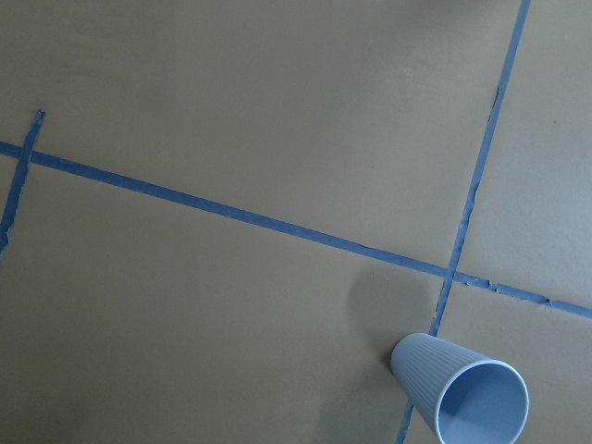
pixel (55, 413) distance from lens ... 0.36 metres
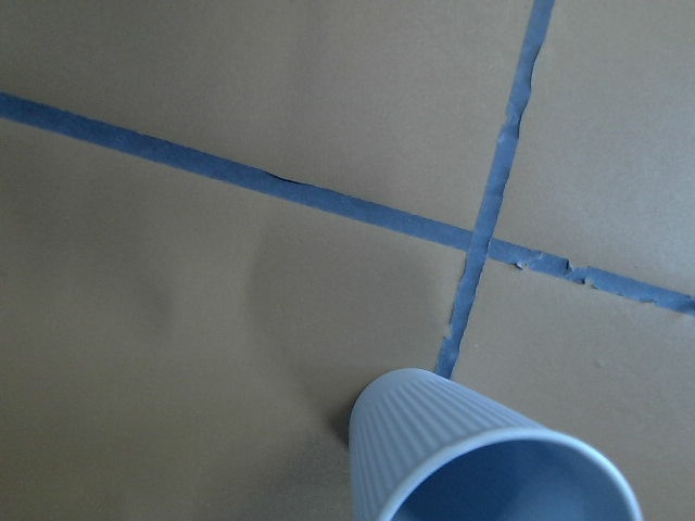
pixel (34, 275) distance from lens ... 0.21 metres
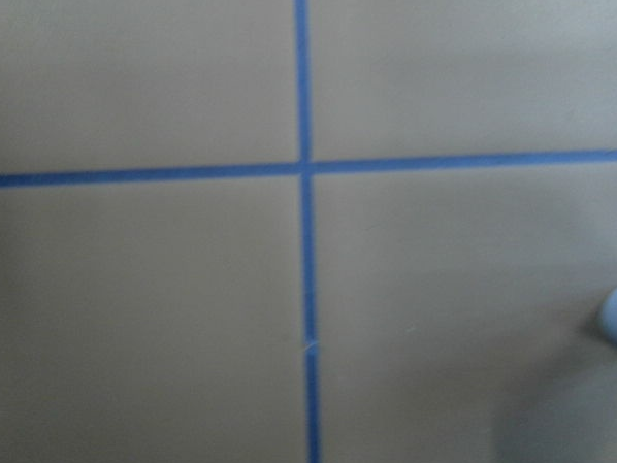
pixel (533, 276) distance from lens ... 0.37 metres
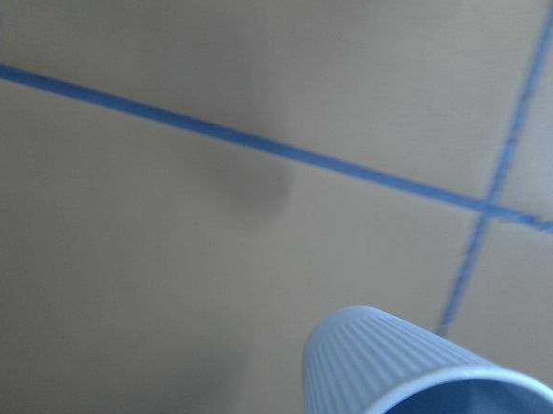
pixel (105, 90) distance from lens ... 0.29 metres
